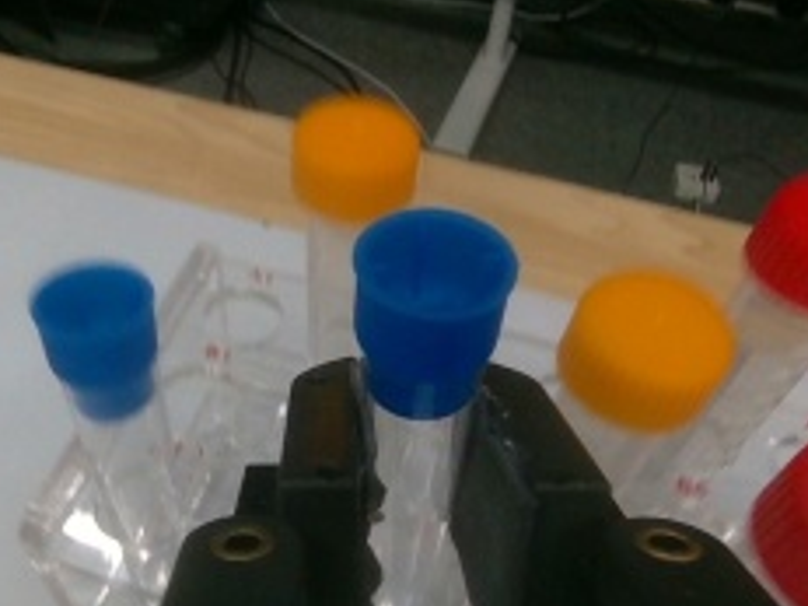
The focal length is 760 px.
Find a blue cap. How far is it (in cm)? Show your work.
Pixel: (435, 260)
Endpoints: (435, 211), (435, 415)
Apparent size = 415 - 211 = 204 px
Real size ≈ 1.9 cm
Depth = focal length * real size / apparent size = 760 * 1.9 / 204 = 7.1 cm
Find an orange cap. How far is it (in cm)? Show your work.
Pixel: (648, 345)
Endpoints: (573, 313), (714, 384)
Apparent size = sqrt((714 - 573)^2 + (384 - 313)^2) = 158 px
Real size ≈ 2.0 cm
Depth = focal length * real size / apparent size = 760 * 2.0 / 158 = 9.6 cm
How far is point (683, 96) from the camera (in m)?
1.55
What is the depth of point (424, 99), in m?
1.50
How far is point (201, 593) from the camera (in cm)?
6.3
